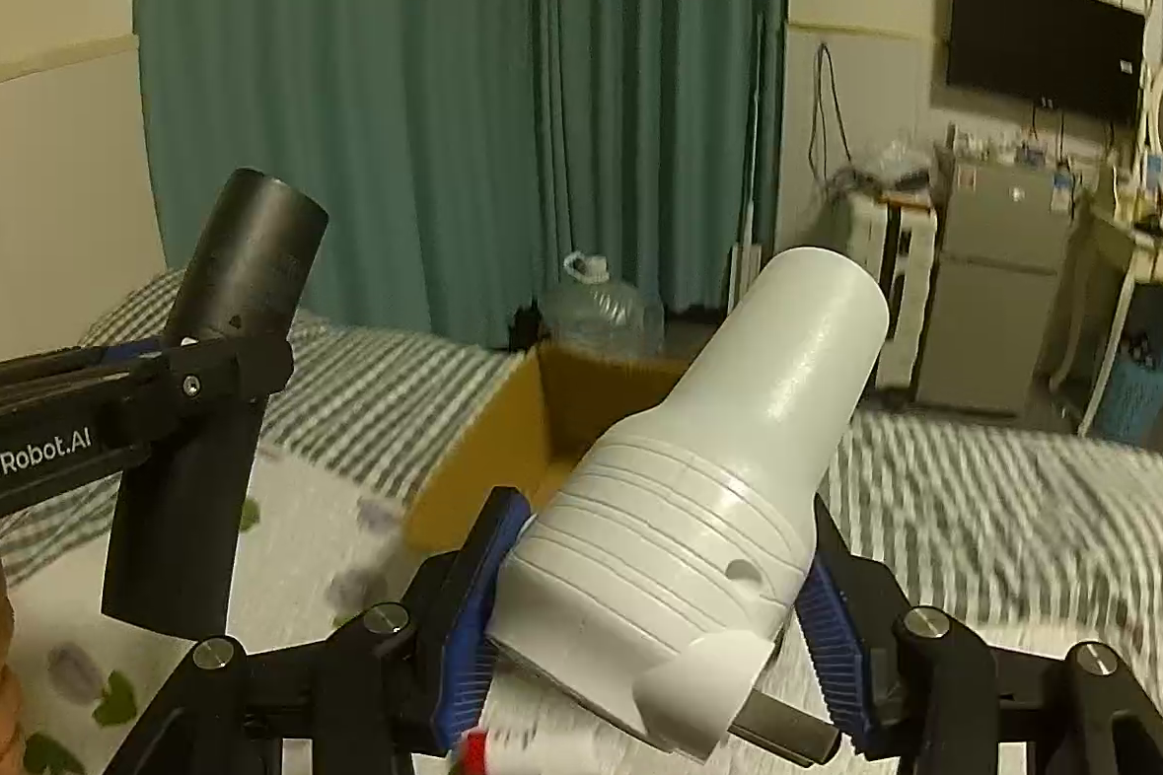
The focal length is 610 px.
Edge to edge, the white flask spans 0.038 metres.
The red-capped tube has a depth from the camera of 0.288 metres.
